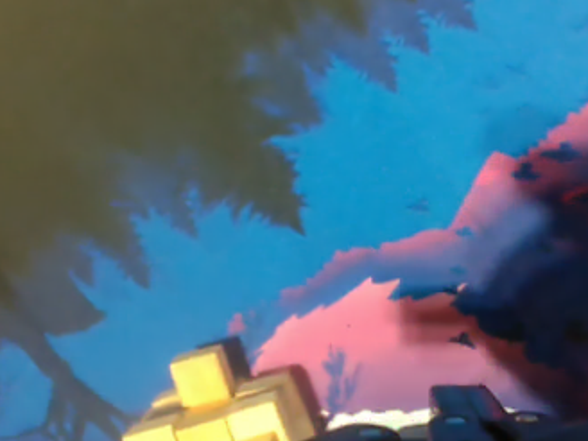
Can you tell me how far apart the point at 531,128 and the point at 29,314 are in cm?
28.7

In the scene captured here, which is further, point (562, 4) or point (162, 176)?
point (162, 176)

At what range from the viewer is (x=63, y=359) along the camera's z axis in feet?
1.496

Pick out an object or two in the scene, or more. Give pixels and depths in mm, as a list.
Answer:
- Jenga (217, 425): 374 mm

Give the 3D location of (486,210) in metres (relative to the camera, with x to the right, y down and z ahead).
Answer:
(0.099, -0.005, 0.413)

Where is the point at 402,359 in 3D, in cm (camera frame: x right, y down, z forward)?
(5.8, 7.5, 43.3)

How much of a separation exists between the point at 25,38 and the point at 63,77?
0.027m

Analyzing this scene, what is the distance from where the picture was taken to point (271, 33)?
0.411 m

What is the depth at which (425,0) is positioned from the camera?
0.399m

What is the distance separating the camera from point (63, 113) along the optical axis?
432 mm

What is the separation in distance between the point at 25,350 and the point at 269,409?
0.537 feet

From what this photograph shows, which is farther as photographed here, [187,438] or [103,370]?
[103,370]

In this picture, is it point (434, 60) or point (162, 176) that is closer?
point (434, 60)

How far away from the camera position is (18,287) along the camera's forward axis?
451 millimetres

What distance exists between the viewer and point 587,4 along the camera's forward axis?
0.392 m

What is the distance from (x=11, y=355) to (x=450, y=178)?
0.855ft

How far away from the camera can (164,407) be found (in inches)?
16.80

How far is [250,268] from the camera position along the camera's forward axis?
43.4 cm
